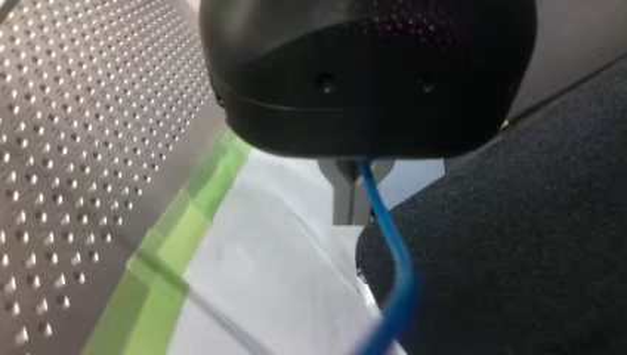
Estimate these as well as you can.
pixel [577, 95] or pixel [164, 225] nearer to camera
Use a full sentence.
Depth-wise, of pixel [577, 95] and pixel [164, 225], the nearer is pixel [164, 225].
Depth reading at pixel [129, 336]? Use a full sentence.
The distance between the lens and pixel [129, 336] is 286 mm.
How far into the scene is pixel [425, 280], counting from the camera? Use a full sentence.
The camera's distance to pixel [425, 280] comes out to 658 mm.
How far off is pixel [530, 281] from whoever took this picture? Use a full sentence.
Along the camera's viewing axis, pixel [530, 281] is 583 mm out.
